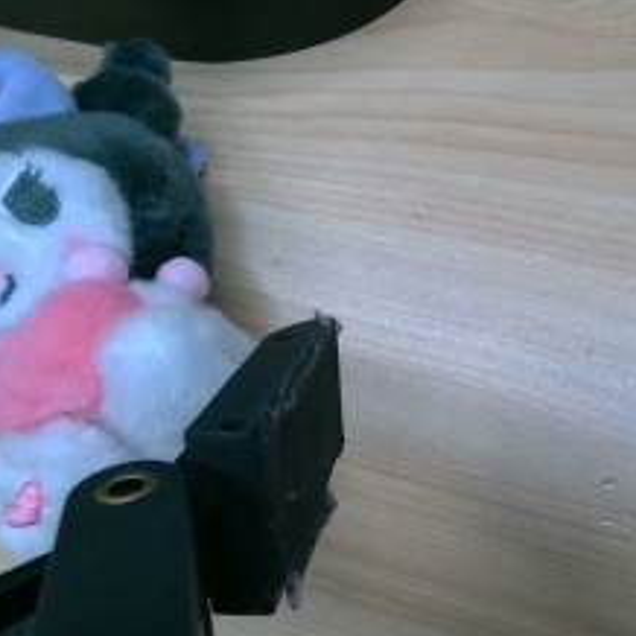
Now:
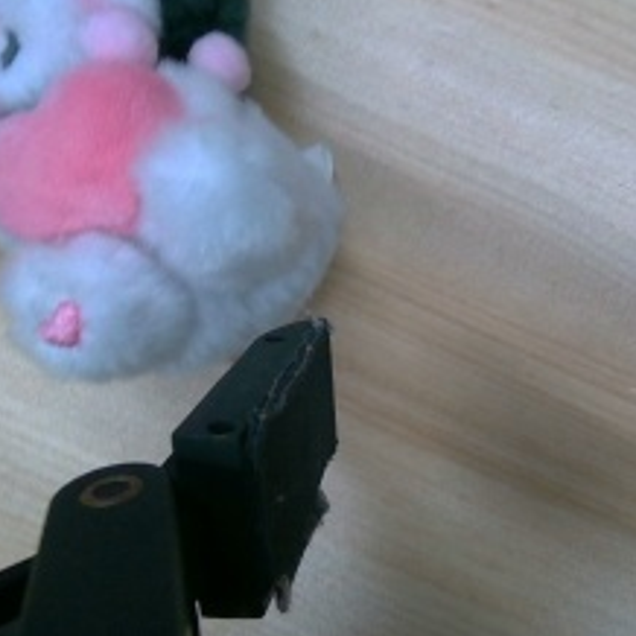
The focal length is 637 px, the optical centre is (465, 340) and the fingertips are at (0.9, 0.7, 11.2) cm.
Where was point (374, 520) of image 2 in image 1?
out of view
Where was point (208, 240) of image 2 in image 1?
[156, 402]
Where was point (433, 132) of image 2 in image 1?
[381, 320]
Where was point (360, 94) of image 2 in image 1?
[315, 300]
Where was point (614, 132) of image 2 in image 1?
[540, 294]
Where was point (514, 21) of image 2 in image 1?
[440, 224]
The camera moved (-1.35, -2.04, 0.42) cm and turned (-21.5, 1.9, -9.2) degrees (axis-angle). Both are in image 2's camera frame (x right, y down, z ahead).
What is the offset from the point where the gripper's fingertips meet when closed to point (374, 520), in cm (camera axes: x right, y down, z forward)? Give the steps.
In image 1: out of view, so can't triangulate
Depth by eye: about 13.7 cm
Right of the camera = (x - centre x) * depth / focal length = (374 - 465) * 13.7 / 637 = -2.0 cm
Down from the camera = (y - centre y) * depth / focal length = (520 - 340) * 13.7 / 637 = 3.9 cm
From the fingertips = (right, down, depth) - fingertips = (-2.0, 3.9, 13.7) - (0.9, 0.7, 11.2) = (-2.9, 3.2, 2.5) cm
Between the fingers? no
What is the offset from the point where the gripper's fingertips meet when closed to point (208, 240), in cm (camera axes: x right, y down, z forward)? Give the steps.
In image 1: (156, 402)
Lens distortion: small
Corrected for the turn = (156, 402) rotated by (21.5, -1.9, 9.2) degrees = (126, 101)
Disparity in y = 101 - 240 = -139 px
Pixels from centre = 101 - 340 = -239 px
Depth = (focal length * move down - pixels from centre * move ahead) / disparity = (637 * (-2.04) - (-239) * 0.42) / (-139) = (-1299.48 - (-100.38)) / (-139) = -1199.1 / (-139) = 8.6 cm
Right of the camera = (x - centre x) * depth / focal length = (208 - 465) * 8.6 / 637 = -3.5 cm
Down from the camera = (y - centre y) * depth / focal length = (240 - 340) * 8.6 / 637 = -1.4 cm
From the fingertips = (right, down, depth) - fingertips = (-3.5, -1.4, 8.6) - (0.9, 0.7, 11.2) = (-4.4, -2.1, -2.6) cm
Between the fingers? no
